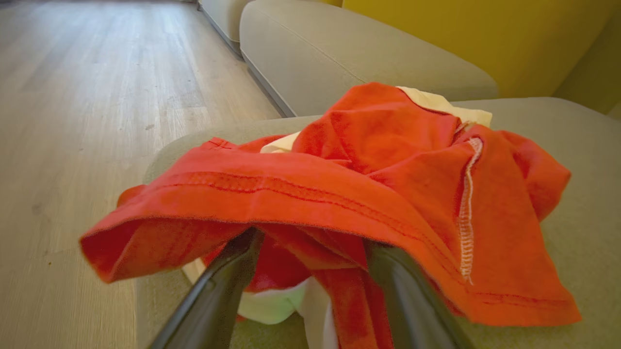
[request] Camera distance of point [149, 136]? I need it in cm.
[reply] 85.4 centimeters
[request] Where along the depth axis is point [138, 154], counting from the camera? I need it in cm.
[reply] 77.7 centimeters
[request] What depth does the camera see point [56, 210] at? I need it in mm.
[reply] 588 millimeters
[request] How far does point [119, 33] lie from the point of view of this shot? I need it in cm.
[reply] 167.9 centimeters
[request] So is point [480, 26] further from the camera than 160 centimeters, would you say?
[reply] No
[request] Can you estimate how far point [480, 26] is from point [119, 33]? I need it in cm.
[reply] 220.0 centimeters
